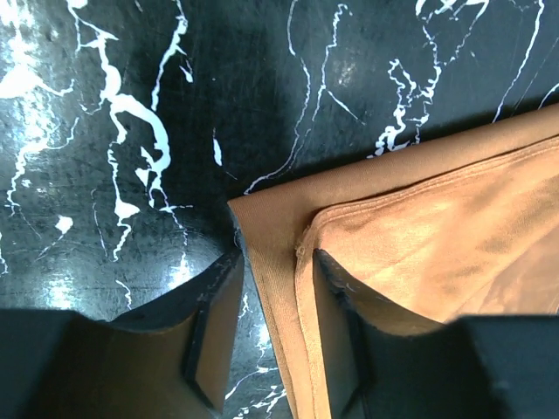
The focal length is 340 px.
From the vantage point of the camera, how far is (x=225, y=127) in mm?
117

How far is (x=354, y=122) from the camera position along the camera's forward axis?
13.2 centimetres

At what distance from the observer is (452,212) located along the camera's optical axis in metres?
0.167

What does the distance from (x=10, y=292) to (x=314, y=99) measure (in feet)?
0.441

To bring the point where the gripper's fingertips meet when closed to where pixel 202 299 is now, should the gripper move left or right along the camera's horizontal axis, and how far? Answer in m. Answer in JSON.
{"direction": "left", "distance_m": 0.018}

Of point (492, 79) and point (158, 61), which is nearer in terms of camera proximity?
point (158, 61)

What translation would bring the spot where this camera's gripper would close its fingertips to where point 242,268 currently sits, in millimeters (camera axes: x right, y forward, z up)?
(-15, 4, -6)

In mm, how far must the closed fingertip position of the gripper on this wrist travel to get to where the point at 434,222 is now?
81

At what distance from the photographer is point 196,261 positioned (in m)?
0.146

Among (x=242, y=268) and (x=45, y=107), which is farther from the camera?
(x=242, y=268)

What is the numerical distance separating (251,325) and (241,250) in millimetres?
56

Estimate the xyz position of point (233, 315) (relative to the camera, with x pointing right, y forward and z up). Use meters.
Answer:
(-0.018, 0.131, -0.040)

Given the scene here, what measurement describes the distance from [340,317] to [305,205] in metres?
0.060

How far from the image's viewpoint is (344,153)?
0.138 metres

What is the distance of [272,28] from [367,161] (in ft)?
0.210

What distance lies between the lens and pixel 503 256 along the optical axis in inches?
7.81

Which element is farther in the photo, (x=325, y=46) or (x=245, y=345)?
(x=245, y=345)

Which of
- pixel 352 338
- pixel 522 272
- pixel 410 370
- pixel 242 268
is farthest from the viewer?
pixel 522 272

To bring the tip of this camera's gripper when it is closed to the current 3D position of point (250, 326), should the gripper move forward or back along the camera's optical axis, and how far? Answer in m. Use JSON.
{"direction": "forward", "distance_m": 0.033}

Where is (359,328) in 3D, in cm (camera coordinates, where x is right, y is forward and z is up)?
(1.6, 6.8, -2.3)

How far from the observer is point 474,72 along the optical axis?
0.136 metres

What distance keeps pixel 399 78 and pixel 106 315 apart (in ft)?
0.510

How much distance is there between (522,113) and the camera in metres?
0.156

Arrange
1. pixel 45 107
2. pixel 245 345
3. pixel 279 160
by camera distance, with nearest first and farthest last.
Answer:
pixel 45 107 < pixel 279 160 < pixel 245 345

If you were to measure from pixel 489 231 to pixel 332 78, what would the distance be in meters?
0.131

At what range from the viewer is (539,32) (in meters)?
0.135

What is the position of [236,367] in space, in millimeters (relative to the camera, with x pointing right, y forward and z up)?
(-26, 200, -91)
